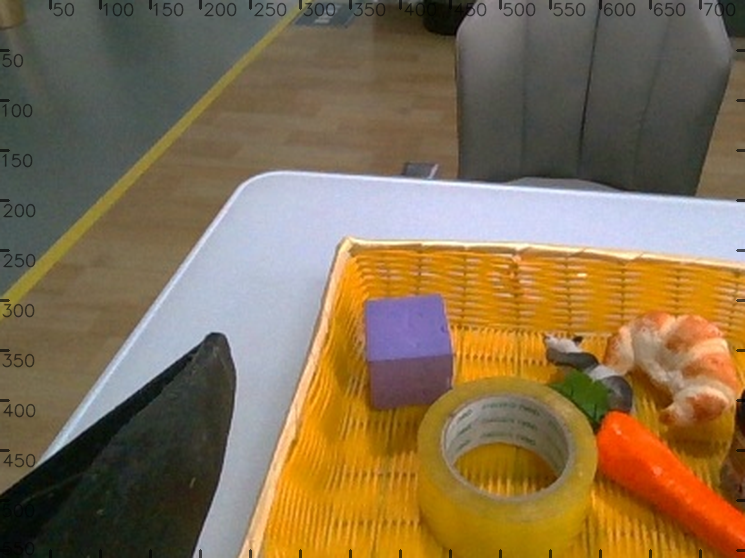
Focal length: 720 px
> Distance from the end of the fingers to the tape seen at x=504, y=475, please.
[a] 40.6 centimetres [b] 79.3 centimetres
[a] 40.6 centimetres
